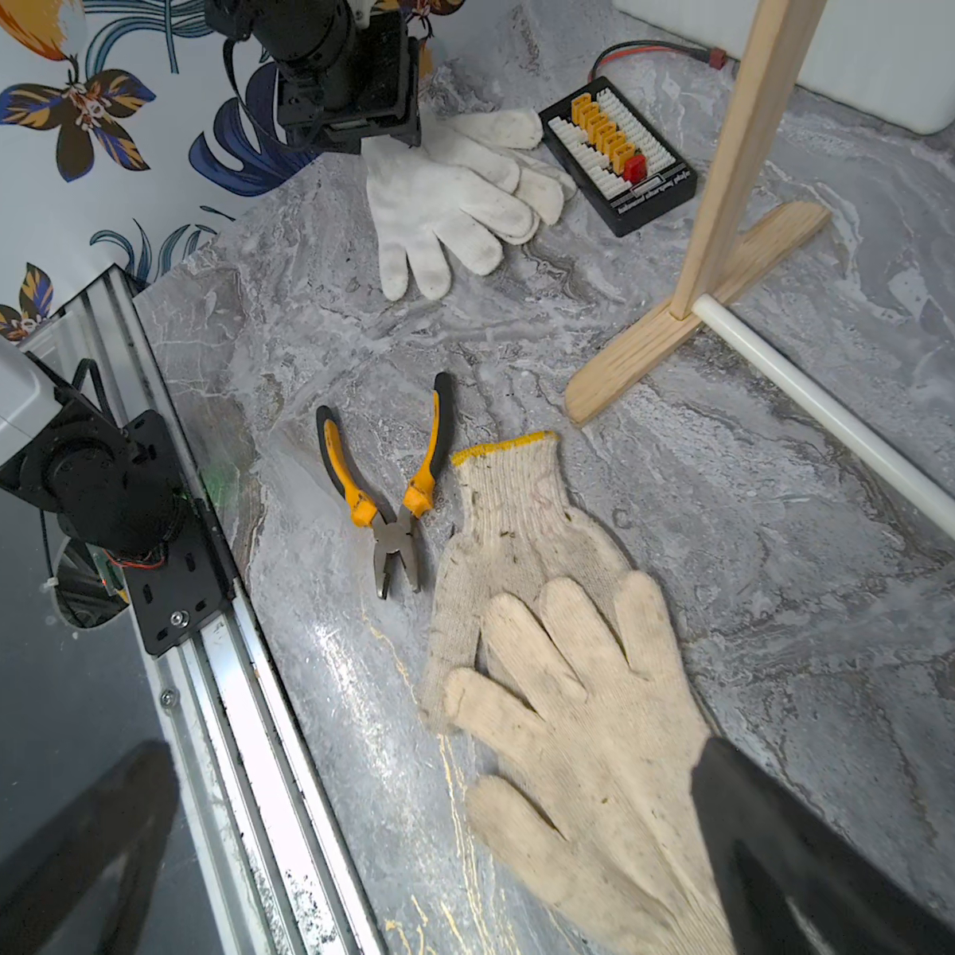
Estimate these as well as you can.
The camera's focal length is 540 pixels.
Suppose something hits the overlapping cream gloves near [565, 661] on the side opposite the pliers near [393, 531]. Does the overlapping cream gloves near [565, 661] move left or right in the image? Left.
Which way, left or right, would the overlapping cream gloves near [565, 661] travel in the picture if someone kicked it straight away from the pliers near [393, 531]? Right.
